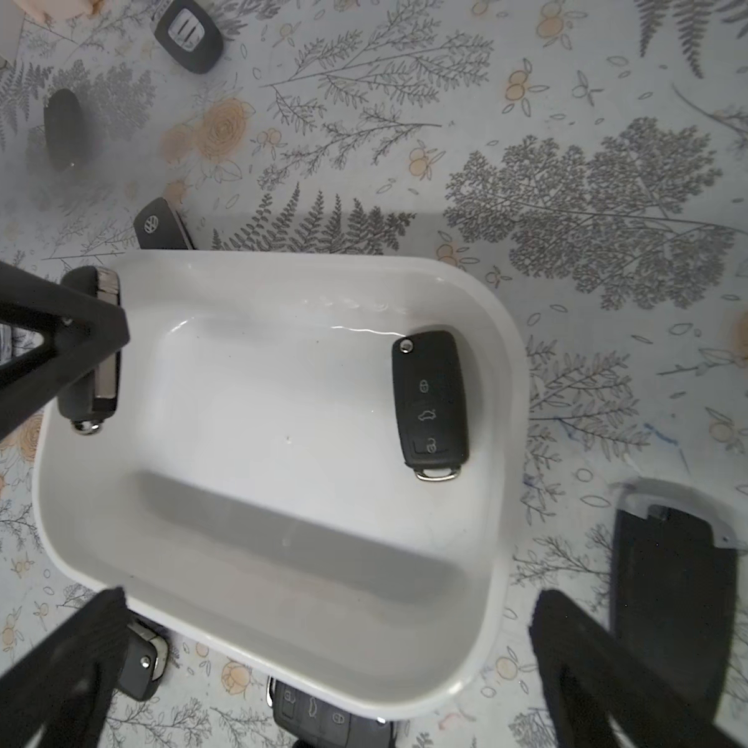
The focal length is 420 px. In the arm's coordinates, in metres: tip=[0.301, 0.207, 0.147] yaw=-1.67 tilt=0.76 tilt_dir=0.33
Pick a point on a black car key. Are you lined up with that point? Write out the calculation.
Black car key: at (428, 378)
Going straight down, the gripper lands at: (424, 535)
Error right in the picture: about 0.008 m
Error up in the picture: about 0.071 m
Picture right, in the arm's axes = (cos(yaw), sin(yaw)) = (cos(-1.67), sin(-1.67)) = (-0.099, -0.995)
Picture up, in the arm's axes = (-sin(yaw), cos(yaw)) = (0.995, -0.099)
Move = error right * picture right + error up * picture up = 0.008 * (-0.099, -0.995) + 0.071 * (0.995, -0.099) = (0.070, -0.015) m
Target = tip + move = (0.301, 0.207) + (0.070, -0.015) = (0.371, 0.192) m
Distance to move = sqrt(0.070^2 + (-0.015)^2) = 0.072 m
Lined up (within 0.02 m)? 0.072 >= 0.02, so no
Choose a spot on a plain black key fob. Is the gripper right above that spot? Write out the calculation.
Plain black key fob: at (187, 32)
Going straight down, the gripper lands at: (424, 535)
Error right in the picture: about -0.157 m
Error up in the picture: about 0.328 m
Picture right, in the arm's axes = (cos(yaw), sin(yaw)) = (cos(-1.67), sin(-1.67)) = (-0.099, -0.995)
Picture up, in the arm's axes = (-sin(yaw), cos(yaw)) = (0.995, -0.099)
Move = error right * picture right + error up * picture up = -0.157 * (-0.099, -0.995) + 0.328 * (0.995, -0.099) = (0.342, 0.124) m
Target = tip + move = (0.301, 0.207) + (0.342, 0.124) = (0.643, 0.331) m
Distance to move = sqrt(0.342^2 + 0.124^2) = 0.364 m
Lined up (within 0.02 m)? 0.364 >= 0.02, so no
